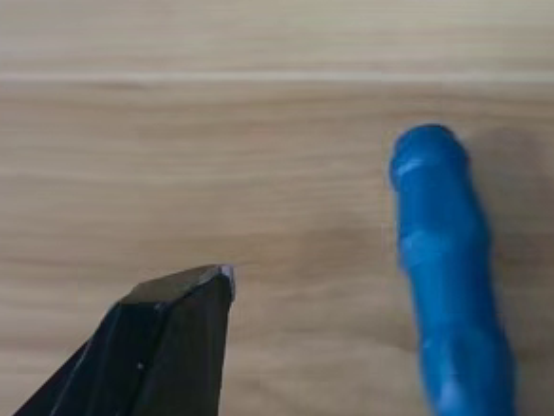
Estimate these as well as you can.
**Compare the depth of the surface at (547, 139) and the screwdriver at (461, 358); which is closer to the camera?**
the screwdriver at (461, 358)

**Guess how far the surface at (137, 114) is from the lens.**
18.6 cm

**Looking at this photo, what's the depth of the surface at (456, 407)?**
12.4 cm

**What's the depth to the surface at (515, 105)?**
16.2 cm

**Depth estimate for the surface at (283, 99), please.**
17.8 cm

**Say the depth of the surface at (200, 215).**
16.9 cm

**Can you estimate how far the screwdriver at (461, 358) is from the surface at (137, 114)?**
10.0 cm

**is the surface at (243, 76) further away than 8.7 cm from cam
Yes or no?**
yes

